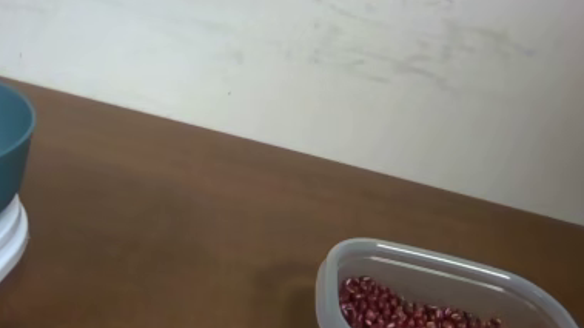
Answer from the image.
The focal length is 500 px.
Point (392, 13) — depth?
Approximately 562 millimetres
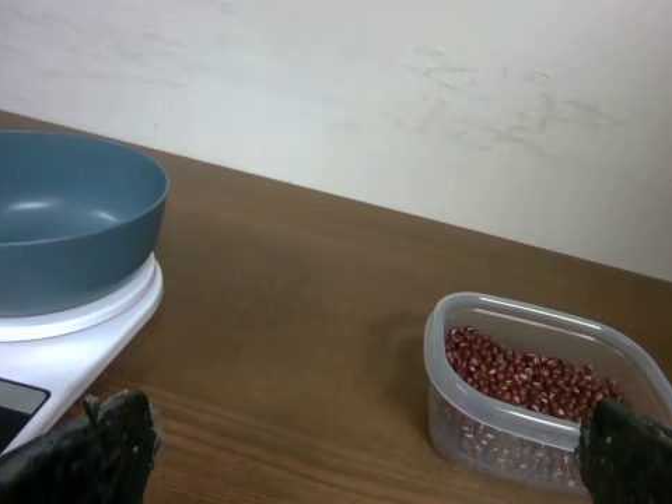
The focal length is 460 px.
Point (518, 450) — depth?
Approximately 255 millimetres
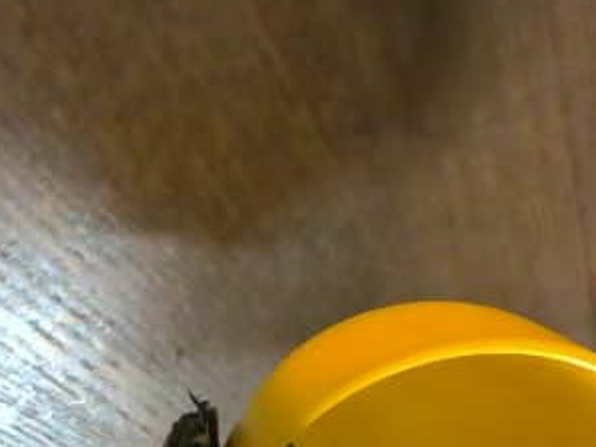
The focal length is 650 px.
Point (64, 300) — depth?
Approximately 103 millimetres
